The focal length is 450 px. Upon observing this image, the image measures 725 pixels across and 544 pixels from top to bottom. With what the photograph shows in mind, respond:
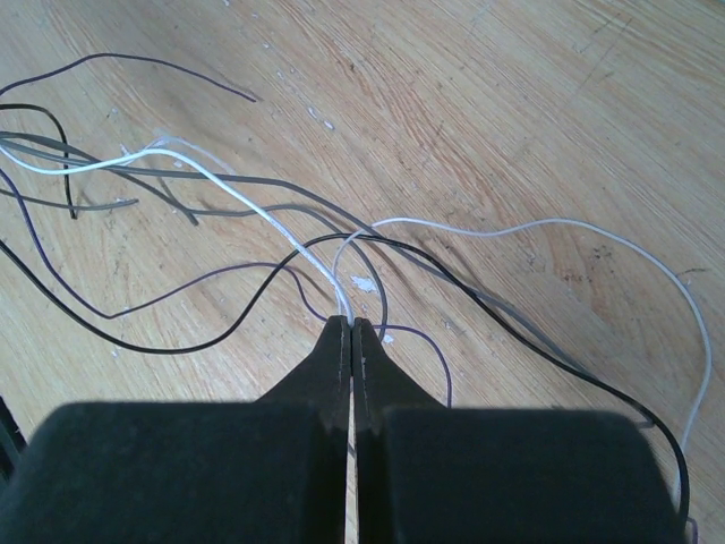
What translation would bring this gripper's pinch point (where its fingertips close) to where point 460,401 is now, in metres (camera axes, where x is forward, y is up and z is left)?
(0.094, -0.051, -0.058)

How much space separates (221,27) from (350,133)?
0.441 ft

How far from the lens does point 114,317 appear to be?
0.30 m

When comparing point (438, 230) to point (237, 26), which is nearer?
point (438, 230)

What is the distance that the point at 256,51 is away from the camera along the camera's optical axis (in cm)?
30.8

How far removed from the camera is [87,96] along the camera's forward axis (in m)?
0.34

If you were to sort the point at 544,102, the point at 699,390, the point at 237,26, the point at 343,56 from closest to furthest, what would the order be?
the point at 699,390 < the point at 544,102 < the point at 343,56 < the point at 237,26

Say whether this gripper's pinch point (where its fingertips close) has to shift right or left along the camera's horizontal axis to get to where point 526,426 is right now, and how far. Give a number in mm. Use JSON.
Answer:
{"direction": "right", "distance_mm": 17}

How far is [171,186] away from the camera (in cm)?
30.9

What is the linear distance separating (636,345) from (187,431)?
248 millimetres

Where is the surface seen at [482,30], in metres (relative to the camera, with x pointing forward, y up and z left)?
(0.272, 0.151, -0.072)

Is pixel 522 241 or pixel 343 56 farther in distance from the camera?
pixel 343 56

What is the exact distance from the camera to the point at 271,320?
10.88 inches

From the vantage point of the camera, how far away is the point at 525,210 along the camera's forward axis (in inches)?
9.84

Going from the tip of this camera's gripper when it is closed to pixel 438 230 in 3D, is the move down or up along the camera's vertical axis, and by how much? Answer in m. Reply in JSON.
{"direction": "up", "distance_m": 0.044}

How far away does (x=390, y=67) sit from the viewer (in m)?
0.28

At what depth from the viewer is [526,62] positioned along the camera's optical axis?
262 millimetres

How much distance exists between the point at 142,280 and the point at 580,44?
1.028ft

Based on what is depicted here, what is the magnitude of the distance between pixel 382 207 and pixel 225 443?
0.24 m

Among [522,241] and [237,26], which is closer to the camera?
[522,241]

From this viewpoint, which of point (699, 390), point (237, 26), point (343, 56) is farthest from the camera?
point (237, 26)

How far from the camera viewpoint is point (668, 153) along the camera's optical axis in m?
0.24

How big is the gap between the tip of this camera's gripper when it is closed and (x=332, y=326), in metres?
0.02

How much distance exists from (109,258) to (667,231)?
0.35m

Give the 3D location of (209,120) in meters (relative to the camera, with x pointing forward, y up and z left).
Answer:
(0.309, 0.108, 0.109)

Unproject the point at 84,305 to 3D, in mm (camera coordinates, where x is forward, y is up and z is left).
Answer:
(311, -22, 198)

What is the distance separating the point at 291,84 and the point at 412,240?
137 mm
